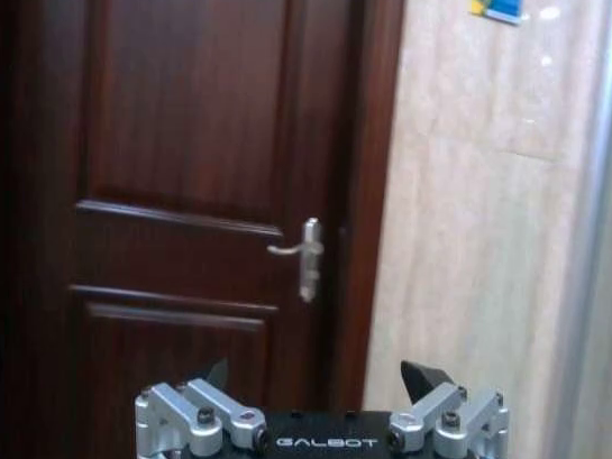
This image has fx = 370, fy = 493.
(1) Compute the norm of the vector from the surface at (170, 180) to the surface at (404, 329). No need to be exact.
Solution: ~559mm
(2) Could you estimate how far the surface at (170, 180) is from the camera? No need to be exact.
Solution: ~769mm
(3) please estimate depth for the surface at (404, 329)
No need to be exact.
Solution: ~792mm
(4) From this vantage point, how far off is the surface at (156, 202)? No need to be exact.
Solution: ~765mm
